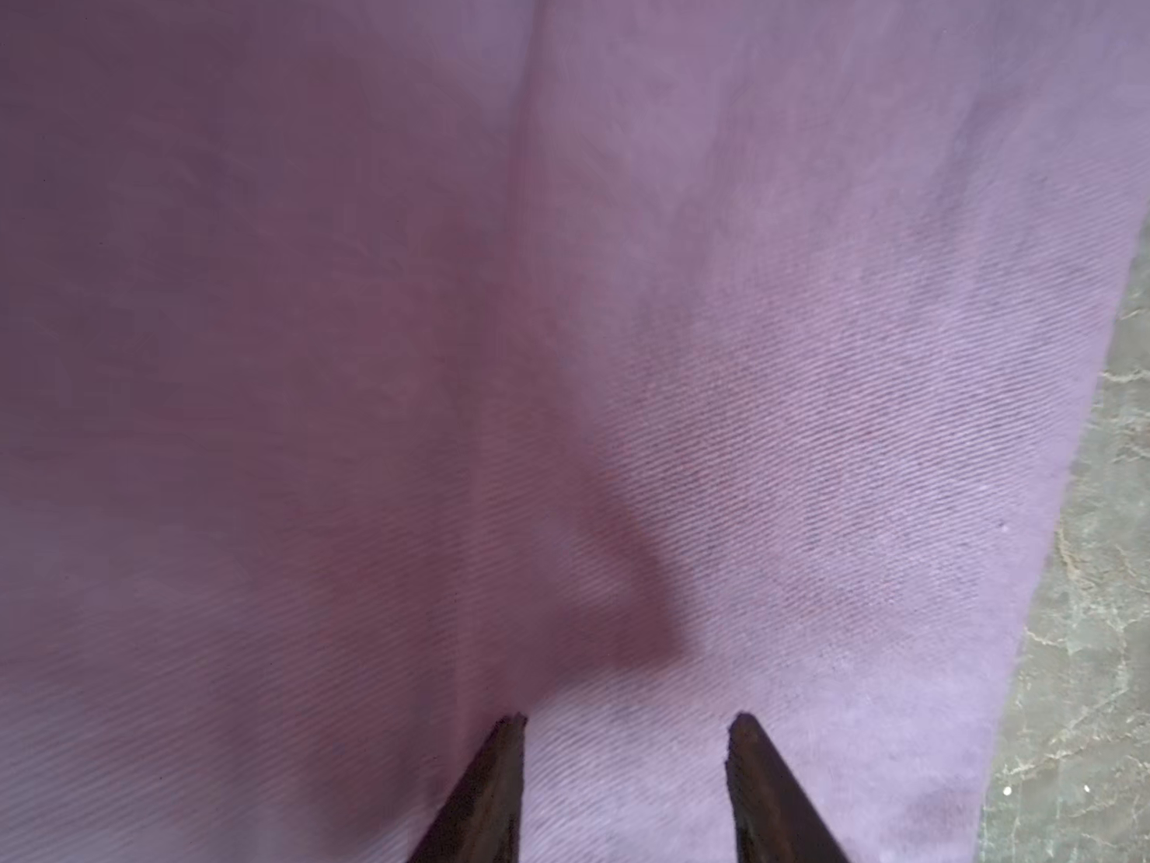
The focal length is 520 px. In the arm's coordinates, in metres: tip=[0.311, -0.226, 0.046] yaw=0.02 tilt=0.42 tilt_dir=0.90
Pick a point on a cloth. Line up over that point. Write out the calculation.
Cloth: pixel (472, 351)
Where the gripper would land: (608, 696)
Gap right in the image ≈ -0.024 m
Gap up in the image ≈ 0.066 m
Image right, in the arm's axes = (cos(yaw), sin(yaw)) = (cos(0.02), sin(0.02)) = (1.000, 0.020)
Image up, in the arm's axes = (-sin(yaw), cos(yaw)) = (-0.020, 1.000)
Move = gap right × image right + gap up × image up = -0.024 × (1.000, 0.020) + 0.066 × (-0.020, 1.000) = (-0.025, 0.066) m
New position = tip + move = (0.311, -0.226) + (-0.025, 0.066) = (0.286, -0.160) m
Length of the move = √((-0.025)² + 0.066²) = 0.071 m
Lined up before the move (within 0.02 m)? 0.071 ≥ 0.02, so no
